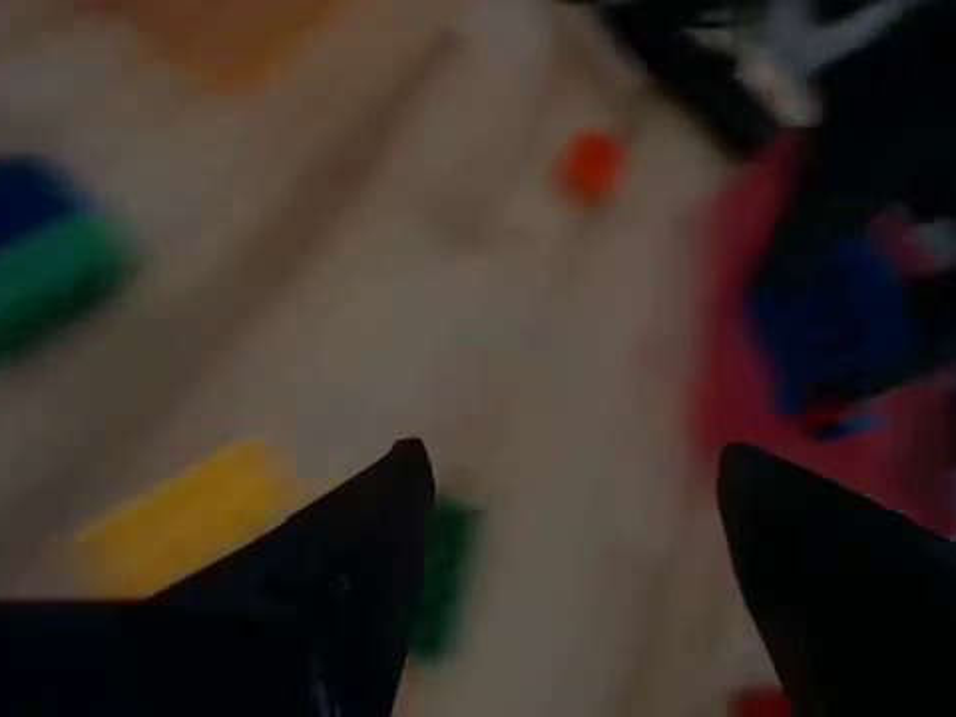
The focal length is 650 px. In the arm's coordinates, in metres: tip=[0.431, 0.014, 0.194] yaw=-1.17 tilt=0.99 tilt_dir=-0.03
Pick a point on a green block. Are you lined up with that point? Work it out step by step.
Green block: pixel (12, 297)
Going straight down, the gripper lands at: (291, 617)
Gap right in the picture ≈ -0.117 m
Gap up in the picture ≈ 0.086 m
Picture right, in the arm's axes = (cos(yaw), sin(yaw)) = (cos(-1.17), sin(-1.17)) = (0.390, -0.921)
Picture up, in the arm's axes = (-sin(yaw), cos(yaw)) = (0.921, 0.390)
Move = gap right · picture right + gap up · picture up = -0.117 · (0.390, -0.921) + 0.086 · (0.921, 0.390) = (0.034, 0.141) m
Goal = tip + move = (0.431, 0.014) + (0.034, 0.141) = (0.465, 0.155) m
Distance to move = √(0.034² + 0.141²) = 0.145 m
Lined up (within 0.02 m)? 0.145 ≥ 0.02, so no
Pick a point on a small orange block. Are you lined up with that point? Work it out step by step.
Small orange block: pixel (592, 160)
Going straight down, the gripper lands at: (291, 617)
Gap right in the picture ≈ 0.131 m
Gap up in the picture ≈ 0.283 m
Picture right, in the arm's axes = (cos(yaw), sin(yaw)) = (cos(-1.17), sin(-1.17)) = (0.390, -0.921)
Picture up, in the arm's axes = (-sin(yaw), cos(yaw)) = (0.921, 0.390)
Move = gap right · picture right + gap up · picture up = 0.131 · (0.390, -0.921) + 0.283 · (0.921, 0.390) = (0.312, -0.010) m
Goal = tip + move = (0.431, 0.014) + (0.312, -0.010) = (0.743, 0.004) m
Distance to move = √(0.312² + (-0.010)²) = 0.312 m
Lined up (within 0.02 m)? 0.312 ≥ 0.02, so no
